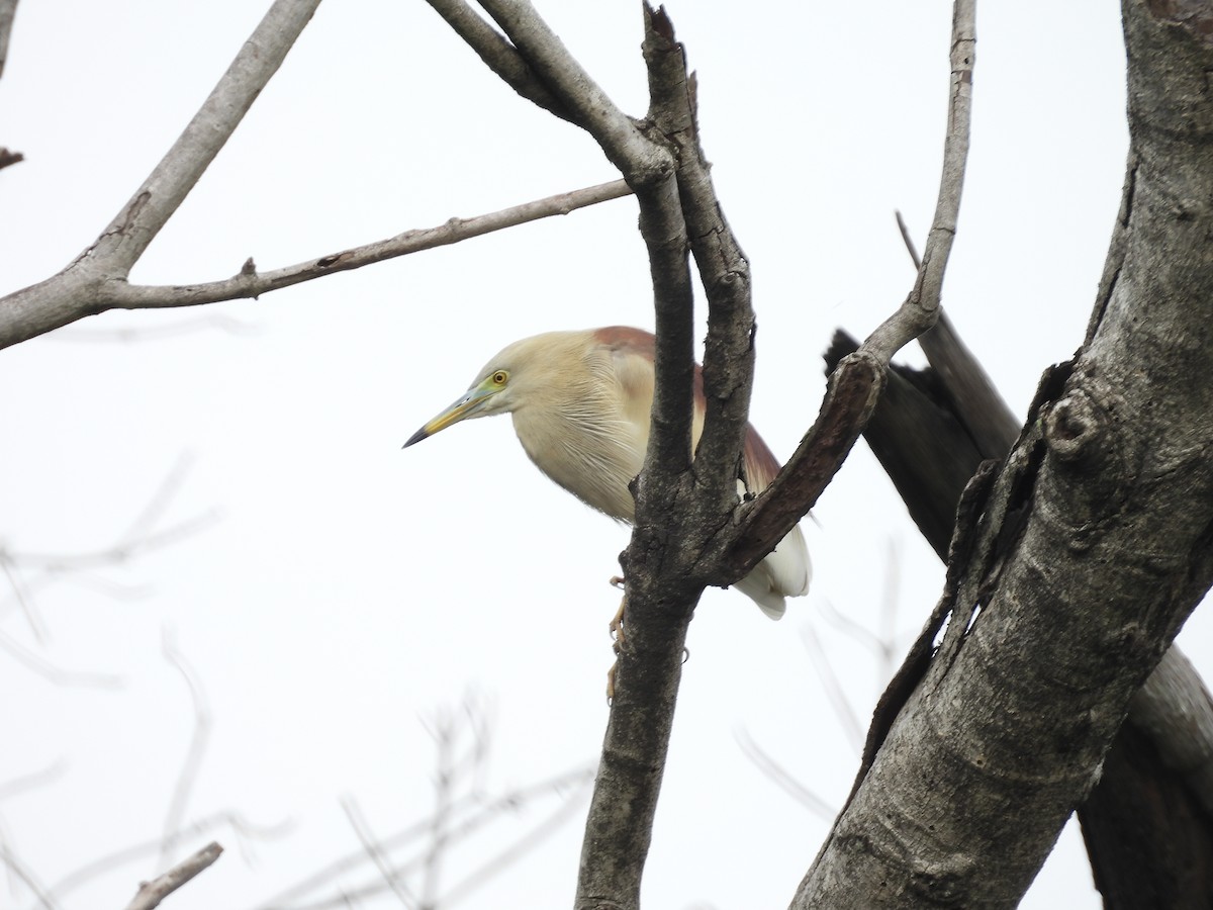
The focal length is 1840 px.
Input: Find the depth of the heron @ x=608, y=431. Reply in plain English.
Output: Seen from the camera, the heron @ x=608, y=431 lies at a depth of 104.6 centimeters.
